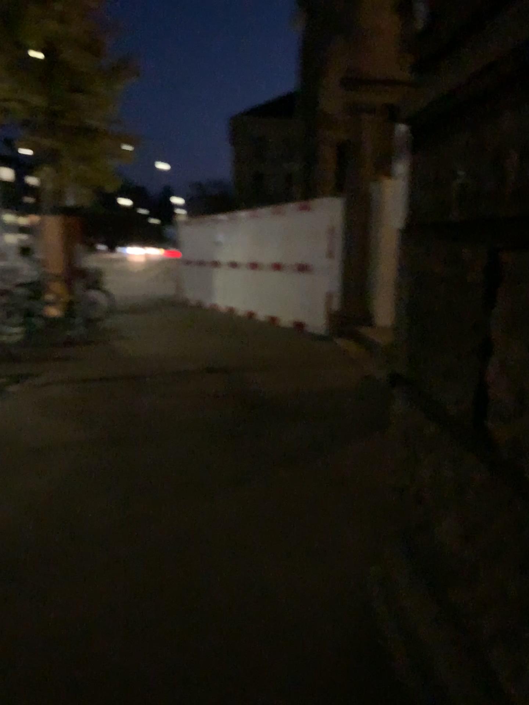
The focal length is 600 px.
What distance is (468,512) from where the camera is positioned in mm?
1501

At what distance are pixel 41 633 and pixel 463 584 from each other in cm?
151

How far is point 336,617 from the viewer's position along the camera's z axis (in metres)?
2.21

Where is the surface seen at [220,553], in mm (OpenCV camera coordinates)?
(-193, 940, 2680)

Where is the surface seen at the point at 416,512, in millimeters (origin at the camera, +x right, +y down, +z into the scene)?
(499, 547, 1945)

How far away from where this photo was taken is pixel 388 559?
7.40 ft

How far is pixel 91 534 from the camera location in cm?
288

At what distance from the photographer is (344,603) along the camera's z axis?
230cm

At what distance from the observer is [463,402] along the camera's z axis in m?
1.53

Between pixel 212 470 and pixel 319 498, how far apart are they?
0.75 m

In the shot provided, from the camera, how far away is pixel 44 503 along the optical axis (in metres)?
3.22

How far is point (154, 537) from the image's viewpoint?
9.33ft

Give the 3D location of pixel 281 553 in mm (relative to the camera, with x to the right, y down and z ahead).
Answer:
(80, 942, 2684)

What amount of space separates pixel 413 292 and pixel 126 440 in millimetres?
2883

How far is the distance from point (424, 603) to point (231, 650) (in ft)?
2.26

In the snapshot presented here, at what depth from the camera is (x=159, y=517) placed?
3.05 meters

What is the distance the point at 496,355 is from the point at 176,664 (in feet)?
4.78
